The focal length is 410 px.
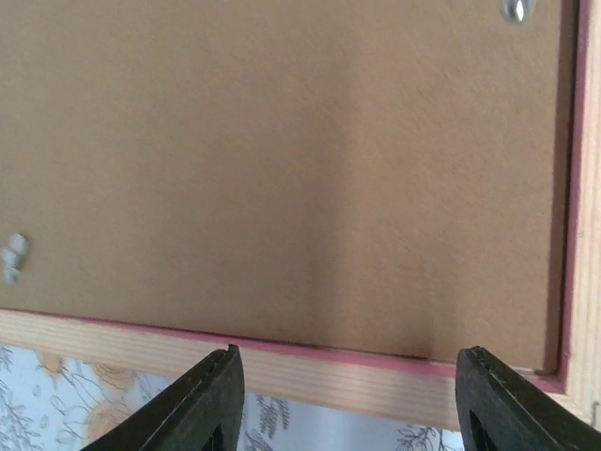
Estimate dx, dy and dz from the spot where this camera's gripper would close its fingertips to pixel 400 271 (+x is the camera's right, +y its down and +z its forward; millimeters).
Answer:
(21, -19, 36)

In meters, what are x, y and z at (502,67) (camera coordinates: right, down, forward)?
(0.058, -0.045, 0.110)

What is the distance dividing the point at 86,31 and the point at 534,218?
0.189 metres

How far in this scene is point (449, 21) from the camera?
0.374ft

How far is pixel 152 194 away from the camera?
0.171 m

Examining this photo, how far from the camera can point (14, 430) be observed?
21.7 cm

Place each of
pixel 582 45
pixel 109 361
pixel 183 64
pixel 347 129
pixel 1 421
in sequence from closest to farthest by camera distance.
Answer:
pixel 582 45 < pixel 347 129 < pixel 183 64 < pixel 109 361 < pixel 1 421

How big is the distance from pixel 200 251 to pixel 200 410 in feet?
0.316

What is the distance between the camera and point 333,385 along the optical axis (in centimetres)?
14.0

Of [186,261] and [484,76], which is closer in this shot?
[484,76]

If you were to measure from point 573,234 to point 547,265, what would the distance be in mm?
12

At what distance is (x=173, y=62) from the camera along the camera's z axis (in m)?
0.162

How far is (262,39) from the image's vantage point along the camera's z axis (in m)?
0.146

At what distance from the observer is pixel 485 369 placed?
74mm

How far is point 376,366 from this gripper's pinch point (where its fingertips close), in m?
0.043

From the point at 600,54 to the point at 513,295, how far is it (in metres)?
0.071

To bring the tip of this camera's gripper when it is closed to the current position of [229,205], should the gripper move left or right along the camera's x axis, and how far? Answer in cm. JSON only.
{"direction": "left", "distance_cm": 3.8}

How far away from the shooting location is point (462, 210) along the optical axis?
0.120 meters

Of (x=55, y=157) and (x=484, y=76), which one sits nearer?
(x=484, y=76)

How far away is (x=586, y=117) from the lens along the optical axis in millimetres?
102

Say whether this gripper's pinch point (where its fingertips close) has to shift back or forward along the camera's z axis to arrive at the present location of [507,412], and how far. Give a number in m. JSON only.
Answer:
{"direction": "back", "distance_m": 0.032}

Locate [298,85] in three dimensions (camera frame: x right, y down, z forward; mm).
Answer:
(-1, -49, 142)

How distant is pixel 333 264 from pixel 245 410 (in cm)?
7.0

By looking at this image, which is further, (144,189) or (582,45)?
(144,189)

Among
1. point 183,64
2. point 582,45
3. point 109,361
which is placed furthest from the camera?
point 109,361

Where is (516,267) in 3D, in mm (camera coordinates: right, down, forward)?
(65, 13, 116)

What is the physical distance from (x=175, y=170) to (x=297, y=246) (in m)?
0.059
